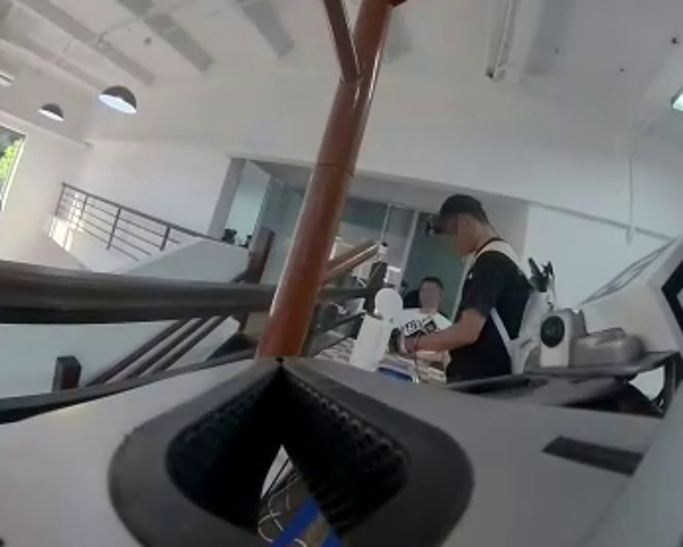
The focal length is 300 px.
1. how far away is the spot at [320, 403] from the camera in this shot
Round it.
3 in
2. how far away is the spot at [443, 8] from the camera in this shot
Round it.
82 in
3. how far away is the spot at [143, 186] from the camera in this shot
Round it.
150 in
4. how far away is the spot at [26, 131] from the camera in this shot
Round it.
122 in
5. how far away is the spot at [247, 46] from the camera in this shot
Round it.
118 in
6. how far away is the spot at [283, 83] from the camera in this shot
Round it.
128 in
